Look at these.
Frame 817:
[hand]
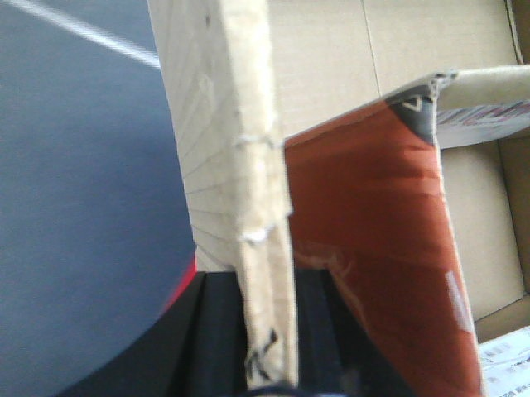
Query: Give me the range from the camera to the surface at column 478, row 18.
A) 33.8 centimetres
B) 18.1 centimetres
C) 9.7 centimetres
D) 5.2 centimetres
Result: A) 33.8 centimetres
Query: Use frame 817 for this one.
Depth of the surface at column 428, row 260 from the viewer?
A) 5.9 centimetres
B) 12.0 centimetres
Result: B) 12.0 centimetres
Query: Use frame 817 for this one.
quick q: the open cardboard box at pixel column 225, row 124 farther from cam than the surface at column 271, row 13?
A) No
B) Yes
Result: A) No
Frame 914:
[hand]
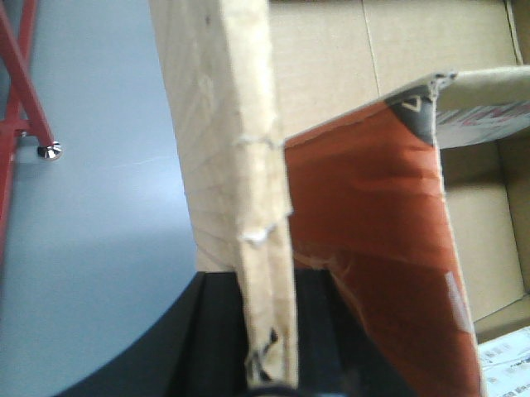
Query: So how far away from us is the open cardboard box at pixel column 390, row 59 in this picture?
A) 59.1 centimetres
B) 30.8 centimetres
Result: B) 30.8 centimetres
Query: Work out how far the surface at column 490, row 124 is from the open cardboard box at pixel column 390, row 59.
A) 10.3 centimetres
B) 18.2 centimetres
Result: A) 10.3 centimetres
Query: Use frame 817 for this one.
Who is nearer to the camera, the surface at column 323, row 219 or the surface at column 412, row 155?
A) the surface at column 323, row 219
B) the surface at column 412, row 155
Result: B) the surface at column 412, row 155
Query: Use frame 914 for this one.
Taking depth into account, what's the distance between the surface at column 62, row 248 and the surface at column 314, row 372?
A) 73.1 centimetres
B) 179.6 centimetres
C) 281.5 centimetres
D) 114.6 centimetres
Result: D) 114.6 centimetres
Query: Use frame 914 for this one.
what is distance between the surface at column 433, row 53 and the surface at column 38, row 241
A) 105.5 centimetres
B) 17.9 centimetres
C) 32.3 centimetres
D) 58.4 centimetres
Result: A) 105.5 centimetres
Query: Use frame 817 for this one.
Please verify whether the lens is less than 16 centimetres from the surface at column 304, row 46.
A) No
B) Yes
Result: A) No
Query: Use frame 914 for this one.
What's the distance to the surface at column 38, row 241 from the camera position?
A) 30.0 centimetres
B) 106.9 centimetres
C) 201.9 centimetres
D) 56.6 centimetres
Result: B) 106.9 centimetres
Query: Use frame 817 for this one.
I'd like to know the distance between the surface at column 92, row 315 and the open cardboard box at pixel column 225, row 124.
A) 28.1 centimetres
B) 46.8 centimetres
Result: B) 46.8 centimetres
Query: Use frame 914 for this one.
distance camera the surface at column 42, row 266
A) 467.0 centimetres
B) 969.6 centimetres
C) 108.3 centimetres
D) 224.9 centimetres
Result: C) 108.3 centimetres
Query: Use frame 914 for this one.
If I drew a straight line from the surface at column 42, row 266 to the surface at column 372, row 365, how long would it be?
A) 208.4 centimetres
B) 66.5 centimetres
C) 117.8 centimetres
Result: C) 117.8 centimetres
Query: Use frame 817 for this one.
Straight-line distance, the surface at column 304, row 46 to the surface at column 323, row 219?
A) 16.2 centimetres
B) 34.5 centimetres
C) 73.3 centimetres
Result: A) 16.2 centimetres
